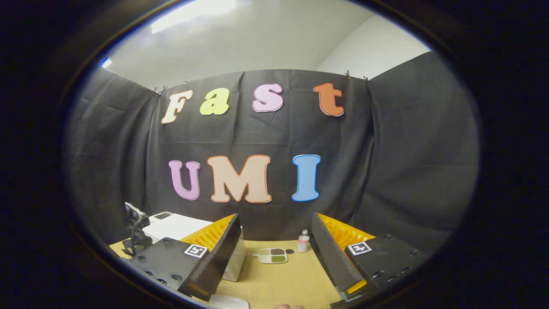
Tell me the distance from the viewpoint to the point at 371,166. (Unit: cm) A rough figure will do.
~71 cm
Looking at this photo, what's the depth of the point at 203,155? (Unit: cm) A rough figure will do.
~74 cm
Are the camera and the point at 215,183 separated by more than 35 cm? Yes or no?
Yes
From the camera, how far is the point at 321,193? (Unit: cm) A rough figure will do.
~74 cm
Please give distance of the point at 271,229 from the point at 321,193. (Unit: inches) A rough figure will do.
~16 in
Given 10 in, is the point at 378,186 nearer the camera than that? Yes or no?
No
